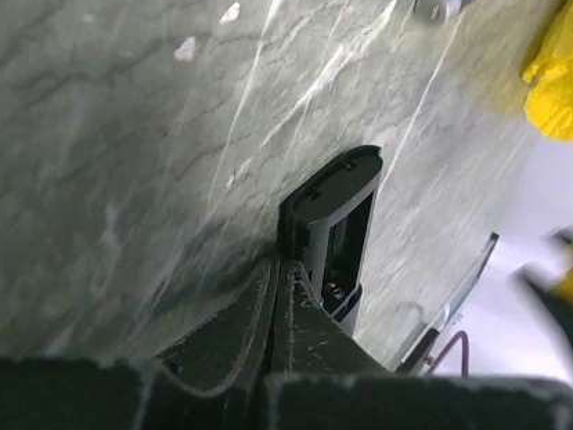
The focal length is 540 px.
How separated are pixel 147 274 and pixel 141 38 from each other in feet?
0.159

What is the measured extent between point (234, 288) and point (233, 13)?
7.5 centimetres

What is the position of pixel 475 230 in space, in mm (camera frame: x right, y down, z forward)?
(175, 14, 495)

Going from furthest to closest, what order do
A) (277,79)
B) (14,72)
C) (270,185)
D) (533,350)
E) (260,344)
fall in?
(533,350)
(270,185)
(277,79)
(260,344)
(14,72)

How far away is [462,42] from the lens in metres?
0.198

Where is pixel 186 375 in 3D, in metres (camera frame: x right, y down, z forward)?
(-0.013, 0.021, 0.073)

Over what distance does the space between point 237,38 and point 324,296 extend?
0.324ft

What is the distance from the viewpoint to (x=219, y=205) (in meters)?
0.117

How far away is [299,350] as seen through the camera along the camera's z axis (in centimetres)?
8.4

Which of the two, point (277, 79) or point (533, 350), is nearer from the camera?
point (277, 79)

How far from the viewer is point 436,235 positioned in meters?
0.344

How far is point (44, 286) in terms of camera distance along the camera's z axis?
8.7 cm

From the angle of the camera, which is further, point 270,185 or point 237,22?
point 270,185

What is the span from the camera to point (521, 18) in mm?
253

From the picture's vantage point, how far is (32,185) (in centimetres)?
7.5

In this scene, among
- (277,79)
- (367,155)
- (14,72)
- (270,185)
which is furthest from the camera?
(367,155)

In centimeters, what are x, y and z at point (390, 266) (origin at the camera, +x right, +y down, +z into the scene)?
(5.4, 2.6, 28.1)

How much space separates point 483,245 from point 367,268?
44.6 cm

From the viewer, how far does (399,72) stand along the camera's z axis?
0.162 meters

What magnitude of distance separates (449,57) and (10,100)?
0.535 ft

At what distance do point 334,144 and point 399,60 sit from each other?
34mm

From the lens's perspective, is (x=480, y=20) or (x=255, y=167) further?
(x=480, y=20)

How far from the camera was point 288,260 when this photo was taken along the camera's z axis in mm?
141
